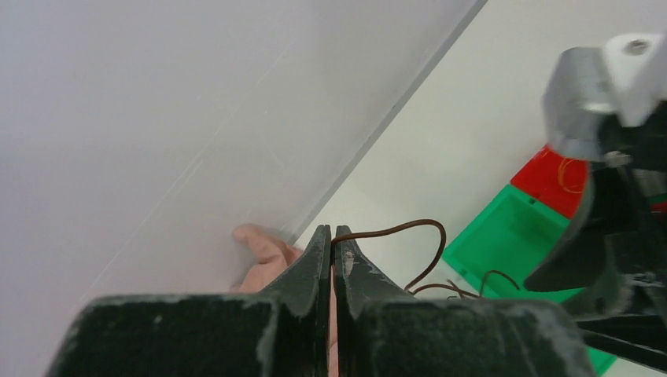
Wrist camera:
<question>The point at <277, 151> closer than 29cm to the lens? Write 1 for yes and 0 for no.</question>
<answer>0</answer>
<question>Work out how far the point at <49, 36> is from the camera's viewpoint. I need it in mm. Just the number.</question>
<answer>322</answer>
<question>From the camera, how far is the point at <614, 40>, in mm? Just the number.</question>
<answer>117</answer>
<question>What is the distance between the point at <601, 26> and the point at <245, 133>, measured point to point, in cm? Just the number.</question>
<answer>57.2</answer>
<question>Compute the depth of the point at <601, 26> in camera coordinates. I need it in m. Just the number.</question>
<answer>0.525</answer>
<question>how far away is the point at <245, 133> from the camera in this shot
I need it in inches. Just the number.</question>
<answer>19.6</answer>
